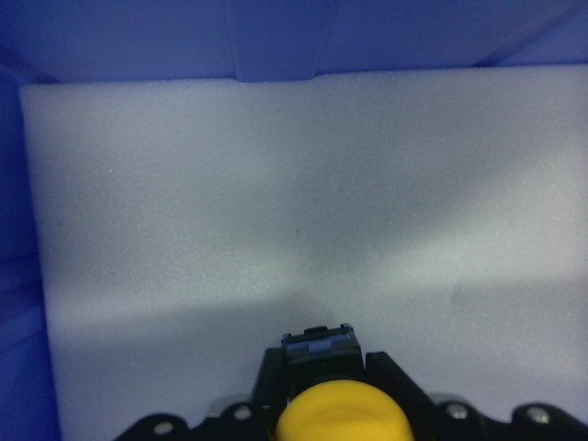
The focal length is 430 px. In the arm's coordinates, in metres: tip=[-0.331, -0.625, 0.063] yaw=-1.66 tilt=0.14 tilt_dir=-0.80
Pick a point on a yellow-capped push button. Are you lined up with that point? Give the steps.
Yellow-capped push button: at (342, 418)
Spot straight below the gripper: (314, 346)
Offset right in the image ≈ -0.005 m, after correcting for the viewing angle (in raw pixels, the point is right of the landing spot)
Offset up in the image ≈ 0.008 m, after correcting for the viewing angle (in raw pixels, the point is below the landing spot)
Image right, in the arm's axes = (cos(yaw), sin(yaw)) = (cos(-1.66), sin(-1.66)) = (-0.089, -0.996)
Image up, in the arm's axes = (-sin(yaw), cos(yaw)) = (0.996, -0.089)
Move = offset right × image right + offset up × image up = -0.005 × (-0.089, -0.996) + 0.008 × (0.996, -0.089) = (0.008, 0.004) m
Target = tip + move = (-0.331, -0.625) + (0.008, 0.004) = (-0.323, -0.621) m
Length of the move = √(0.008² + 0.004²) = 0.009 m
Lined up (within 0.02 m)? 0.009 < 0.02, so yes
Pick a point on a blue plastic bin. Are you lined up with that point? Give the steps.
Blue plastic bin: at (275, 36)
Spot straight below the gripper: (314, 346)
Offset right in the image ≈ -0.017 m
Offset up in the image ≈ 0.120 m
Image right, in the arm's axes = (cos(yaw), sin(yaw)) = (cos(-1.66), sin(-1.66)) = (-0.089, -0.996)
Image up, in the arm's axes = (-sin(yaw), cos(yaw)) = (0.996, -0.089)
Move = offset right × image right + offset up × image up = -0.017 × (-0.089, -0.996) + 0.120 × (0.996, -0.089) = (0.121, 0.006) m
Target = tip + move = (-0.331, -0.625) + (0.121, 0.006) = (-0.210, -0.619) m
Length of the move = √(0.121² + 0.006²) = 0.121 m
Lined up (within 0.02 m)? 0.121 ≥ 0.02, so no
